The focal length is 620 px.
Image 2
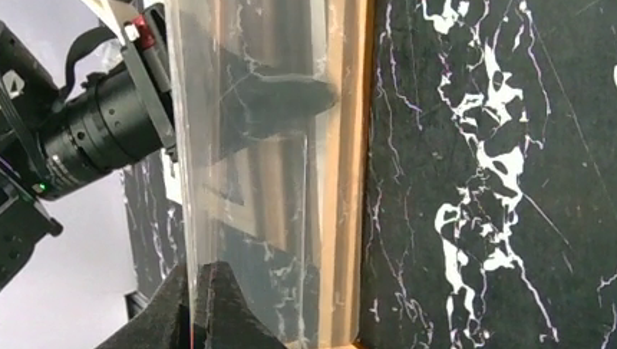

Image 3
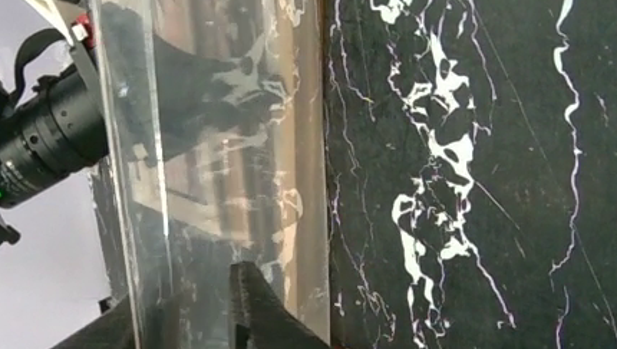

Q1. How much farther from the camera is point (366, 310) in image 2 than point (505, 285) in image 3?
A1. 12.1 cm

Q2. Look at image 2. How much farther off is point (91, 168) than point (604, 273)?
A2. about 10.2 cm

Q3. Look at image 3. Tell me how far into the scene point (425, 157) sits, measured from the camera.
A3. about 33.7 cm

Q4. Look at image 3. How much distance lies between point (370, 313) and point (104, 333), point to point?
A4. about 32.1 cm

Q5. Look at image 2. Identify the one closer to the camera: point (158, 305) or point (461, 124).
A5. point (158, 305)

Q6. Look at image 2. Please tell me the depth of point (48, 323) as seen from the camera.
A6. about 82.0 cm

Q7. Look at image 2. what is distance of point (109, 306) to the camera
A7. about 87.6 cm

